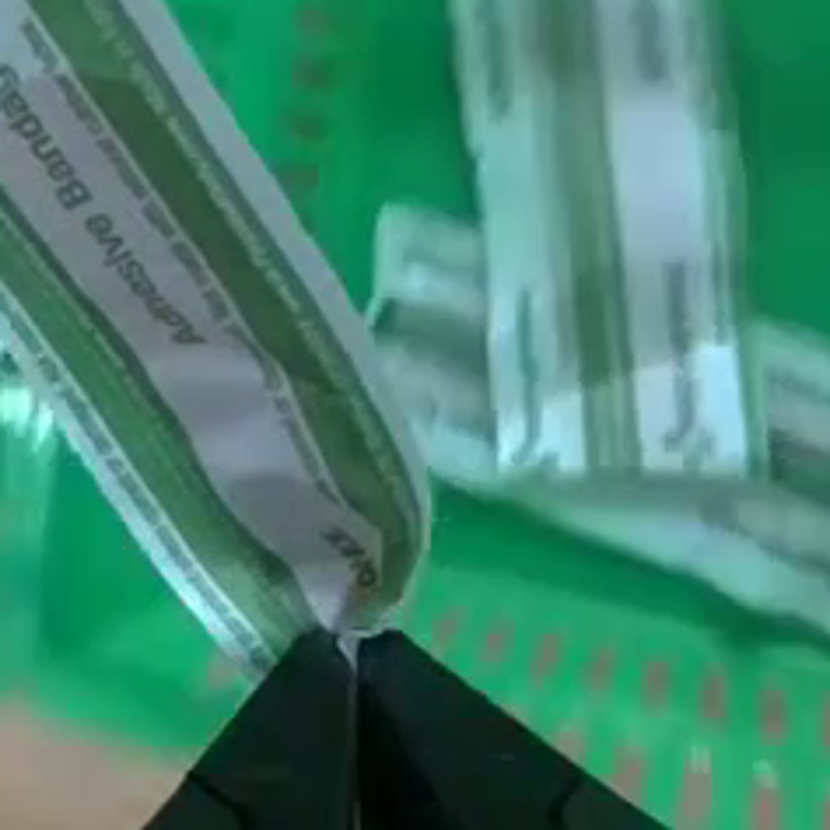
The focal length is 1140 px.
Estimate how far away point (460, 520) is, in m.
0.172
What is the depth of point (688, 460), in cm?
15.0
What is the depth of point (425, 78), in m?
0.165
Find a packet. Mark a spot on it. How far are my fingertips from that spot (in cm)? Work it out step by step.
Where the fingertips would meet: at (363, 673), depth ≈ 10.9 cm
Packet: at (597, 124), depth ≈ 15.2 cm
Forward = object depth - fingertip depth = 15.2 - 10.9 = 4.3 cm
Right of the fingertips ≈ 3.6 cm
Down from the fingertips ≈ -6.6 cm
Distance = √(forward² + right² + down²) = √(4.3² + 3.6² + (-6.6)²) = 8.7 cm
